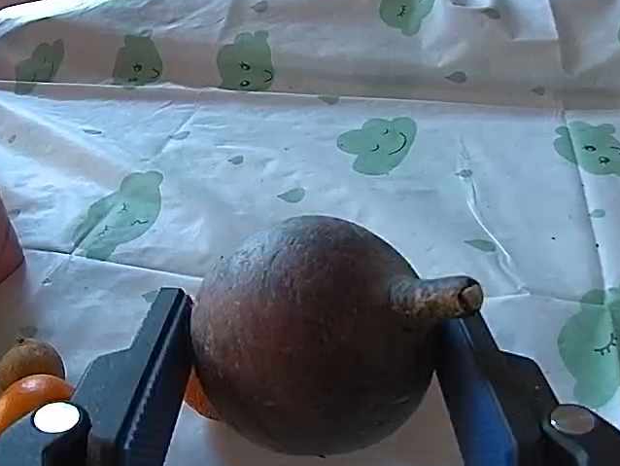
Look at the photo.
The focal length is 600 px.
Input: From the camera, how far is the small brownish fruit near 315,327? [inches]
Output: 3.7 in.
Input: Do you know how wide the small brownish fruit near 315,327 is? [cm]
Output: 4.5 cm.
